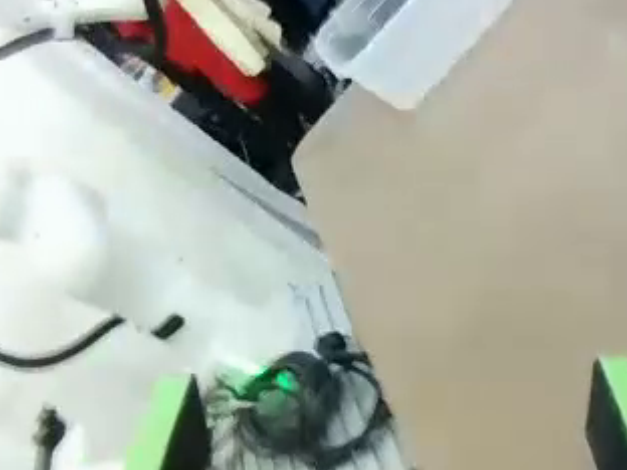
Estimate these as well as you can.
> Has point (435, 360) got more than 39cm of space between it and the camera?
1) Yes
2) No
1) Yes
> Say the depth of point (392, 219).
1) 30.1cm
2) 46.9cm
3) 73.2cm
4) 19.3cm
3) 73.2cm
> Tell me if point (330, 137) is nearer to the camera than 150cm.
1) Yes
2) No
1) Yes
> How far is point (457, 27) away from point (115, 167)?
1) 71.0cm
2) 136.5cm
2) 136.5cm
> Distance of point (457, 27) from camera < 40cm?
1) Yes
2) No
2) No
